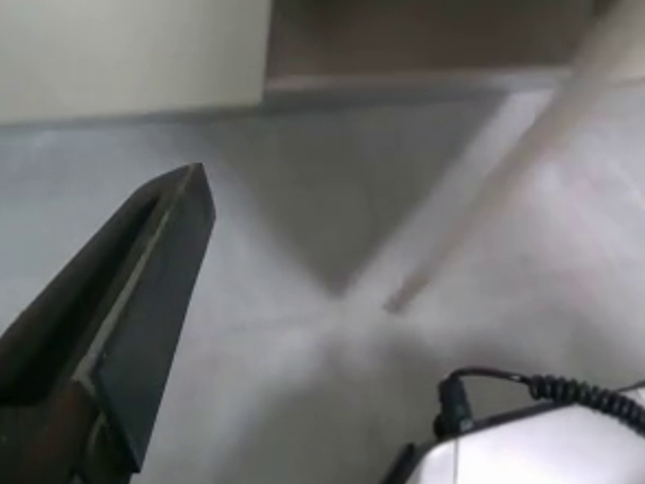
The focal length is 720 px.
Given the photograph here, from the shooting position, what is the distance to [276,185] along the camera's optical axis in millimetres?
860

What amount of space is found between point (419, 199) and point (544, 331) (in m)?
0.222

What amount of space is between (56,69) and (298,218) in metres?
0.306

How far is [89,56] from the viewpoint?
2.122 ft

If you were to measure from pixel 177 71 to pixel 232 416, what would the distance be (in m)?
0.352

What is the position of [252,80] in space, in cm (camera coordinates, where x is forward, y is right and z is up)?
(73.1, -6.9, 16.3)

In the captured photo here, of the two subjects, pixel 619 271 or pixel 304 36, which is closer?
pixel 304 36

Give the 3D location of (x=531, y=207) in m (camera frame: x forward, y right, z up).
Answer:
(0.900, 0.269, 0.045)

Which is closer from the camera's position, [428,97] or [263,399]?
[263,399]

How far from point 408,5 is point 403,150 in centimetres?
18.2

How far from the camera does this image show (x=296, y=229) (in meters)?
0.846

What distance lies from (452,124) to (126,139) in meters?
0.397

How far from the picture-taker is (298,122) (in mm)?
892

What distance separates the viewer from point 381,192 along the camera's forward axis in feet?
2.873

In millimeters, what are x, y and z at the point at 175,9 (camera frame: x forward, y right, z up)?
(607, -120, 192)

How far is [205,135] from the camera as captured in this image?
2.843 ft

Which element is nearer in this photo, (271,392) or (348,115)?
(271,392)

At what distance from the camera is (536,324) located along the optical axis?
846mm

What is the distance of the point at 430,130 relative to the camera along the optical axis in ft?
2.995

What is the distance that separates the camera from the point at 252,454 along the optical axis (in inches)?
29.94

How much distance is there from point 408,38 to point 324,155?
178mm
